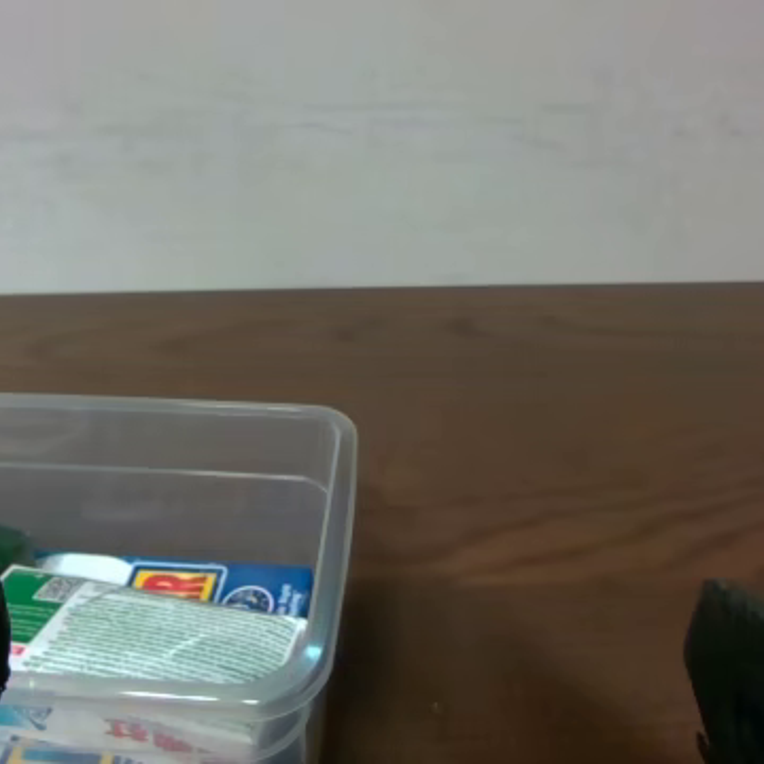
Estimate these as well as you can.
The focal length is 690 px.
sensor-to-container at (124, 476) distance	0.306 metres
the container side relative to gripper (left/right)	left
